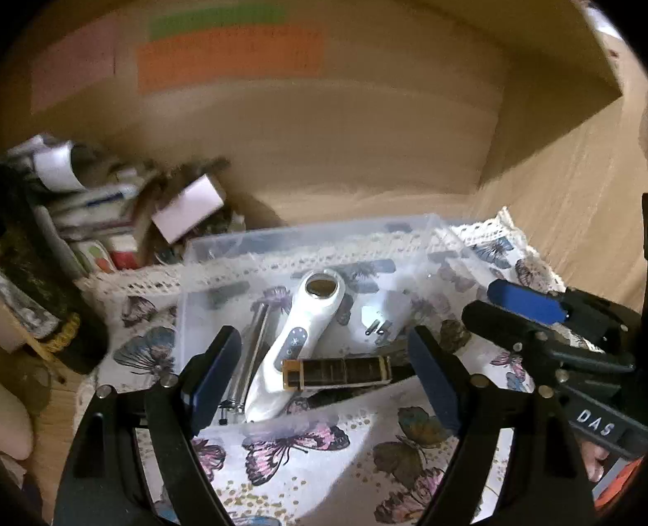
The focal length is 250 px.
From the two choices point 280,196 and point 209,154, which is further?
point 280,196

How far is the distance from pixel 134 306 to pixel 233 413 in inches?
5.81

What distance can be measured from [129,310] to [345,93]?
13.30 inches

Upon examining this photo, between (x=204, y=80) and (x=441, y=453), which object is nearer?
(x=441, y=453)

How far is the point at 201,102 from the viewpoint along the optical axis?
210mm

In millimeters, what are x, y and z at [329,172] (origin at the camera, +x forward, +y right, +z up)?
(319, 7, 120)

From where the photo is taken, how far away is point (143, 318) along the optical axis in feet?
0.66

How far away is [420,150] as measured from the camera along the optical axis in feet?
1.08

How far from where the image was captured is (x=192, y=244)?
0.645 feet

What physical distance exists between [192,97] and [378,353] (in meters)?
0.32

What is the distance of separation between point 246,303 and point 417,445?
0.21m

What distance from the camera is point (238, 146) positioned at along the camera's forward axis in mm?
259

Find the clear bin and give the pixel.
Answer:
(308, 239)

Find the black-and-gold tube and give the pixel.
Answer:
[337, 372]

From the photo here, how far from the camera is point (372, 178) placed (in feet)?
1.13

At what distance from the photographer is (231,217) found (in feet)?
0.88

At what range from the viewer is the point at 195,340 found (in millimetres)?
153

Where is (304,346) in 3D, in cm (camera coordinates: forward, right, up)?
(19.3, -1.6, -6.6)

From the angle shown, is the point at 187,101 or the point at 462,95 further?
the point at 462,95
